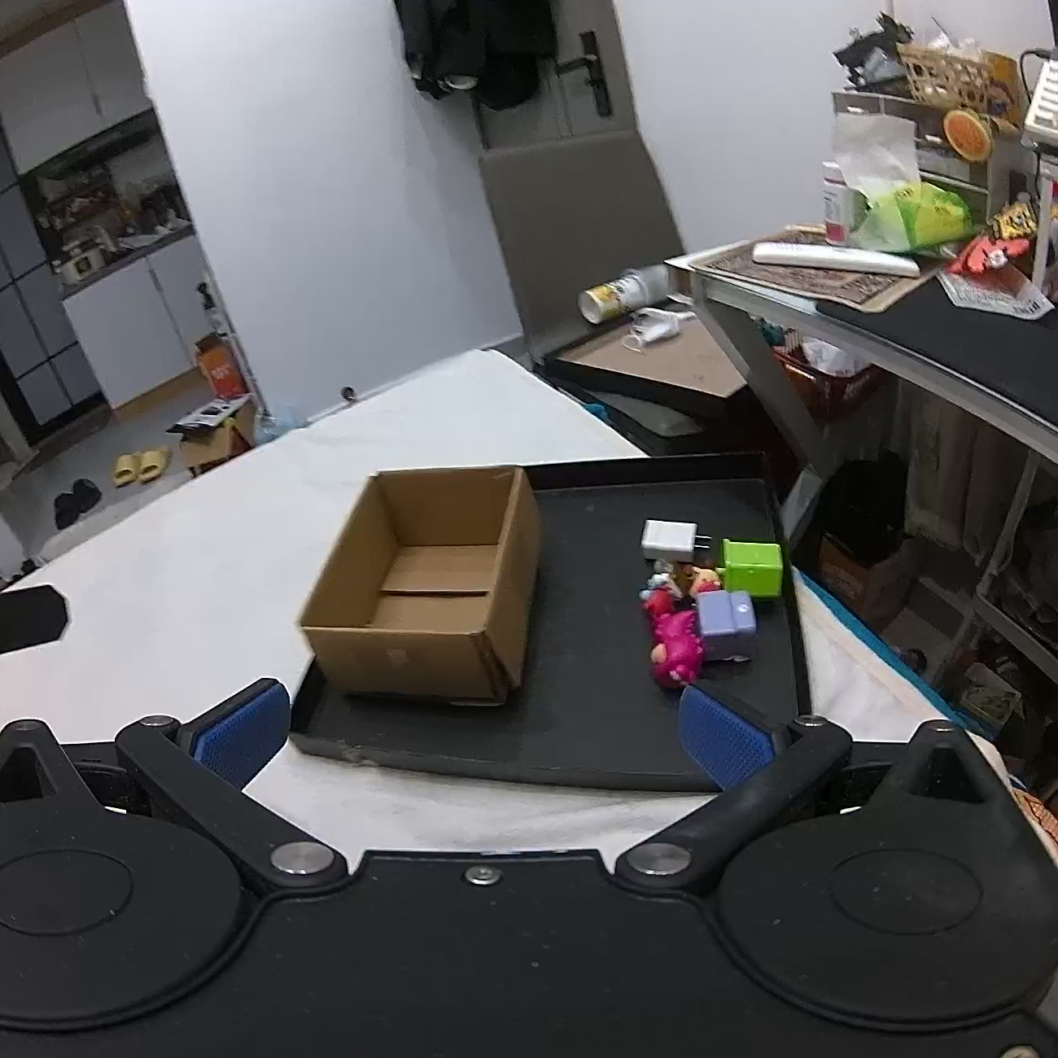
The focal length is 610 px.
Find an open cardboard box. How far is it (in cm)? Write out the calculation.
Position in the image: (429, 598)
Edges: (322, 569), (534, 589)
Apparent size = sqrt((534 - 322)**2 + (589 - 569)**2) = 213 px
Physical size ~ 18.8 cm
Distance = focal length * physical size / apparent size = 610 * 18.8 / 213 = 53.8 cm
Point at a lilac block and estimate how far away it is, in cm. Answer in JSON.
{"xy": [727, 624], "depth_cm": 44.3}
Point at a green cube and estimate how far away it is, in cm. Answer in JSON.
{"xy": [753, 567], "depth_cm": 47.1}
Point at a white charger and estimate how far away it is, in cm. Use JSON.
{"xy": [667, 539], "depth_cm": 55.8}
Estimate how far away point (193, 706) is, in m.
0.562
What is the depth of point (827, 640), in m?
0.444
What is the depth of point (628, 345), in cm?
100.4
